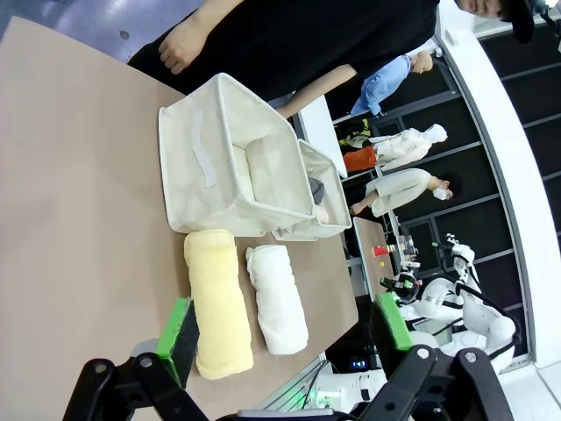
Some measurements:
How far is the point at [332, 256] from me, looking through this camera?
1.09 meters
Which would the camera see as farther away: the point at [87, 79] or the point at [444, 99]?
The point at [444, 99]
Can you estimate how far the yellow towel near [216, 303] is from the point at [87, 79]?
0.37 meters
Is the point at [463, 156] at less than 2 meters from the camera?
No
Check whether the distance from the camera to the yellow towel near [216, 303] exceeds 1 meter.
No
